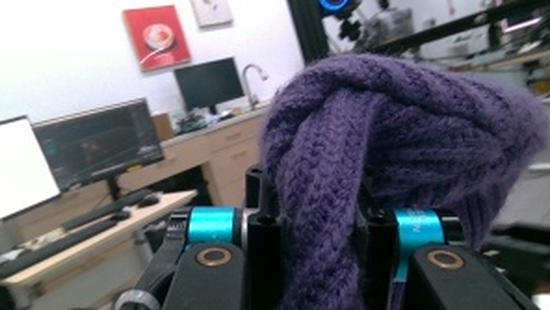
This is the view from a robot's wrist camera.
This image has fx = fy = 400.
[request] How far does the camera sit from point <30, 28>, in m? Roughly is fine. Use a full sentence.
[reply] Point <30, 28> has a depth from the camera of 2.77 metres.
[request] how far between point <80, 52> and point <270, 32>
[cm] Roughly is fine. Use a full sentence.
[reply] Point <80, 52> and point <270, 32> sit about 183 centimetres from each other.
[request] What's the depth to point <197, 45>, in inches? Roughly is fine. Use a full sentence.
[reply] Along the camera's viewing axis, point <197, 45> is 142 inches out.
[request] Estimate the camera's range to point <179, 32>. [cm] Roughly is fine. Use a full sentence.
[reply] In this image, the depth of point <179, 32> is roughly 351 centimetres.
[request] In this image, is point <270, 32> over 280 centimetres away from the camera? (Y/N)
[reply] Y
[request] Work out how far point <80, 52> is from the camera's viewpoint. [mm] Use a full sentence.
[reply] Looking through the camera, point <80, 52> is about 2974 millimetres away.
